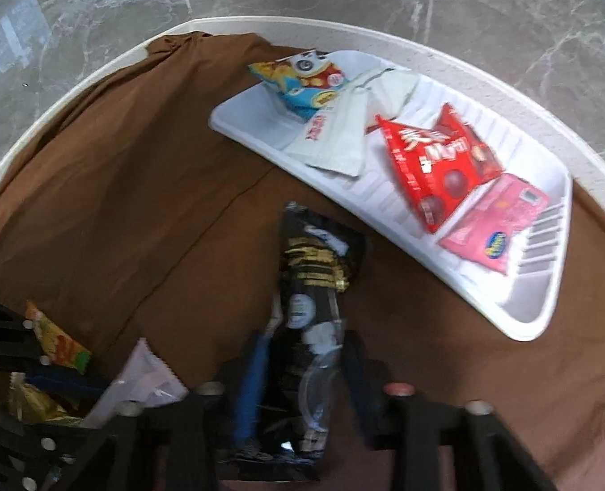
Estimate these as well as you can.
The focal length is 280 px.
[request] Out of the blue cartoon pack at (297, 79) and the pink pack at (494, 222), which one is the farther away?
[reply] That's the blue cartoon pack.
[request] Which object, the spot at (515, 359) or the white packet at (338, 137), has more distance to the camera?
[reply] The white packet at (338, 137) lies farther out.
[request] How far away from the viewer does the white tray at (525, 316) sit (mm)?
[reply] I'd say 112mm.
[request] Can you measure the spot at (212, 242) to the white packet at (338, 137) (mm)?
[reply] That's roughly 114mm.
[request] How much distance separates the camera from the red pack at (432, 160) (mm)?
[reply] 147mm from the camera.
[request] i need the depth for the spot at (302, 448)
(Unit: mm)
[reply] Maybe 88mm.
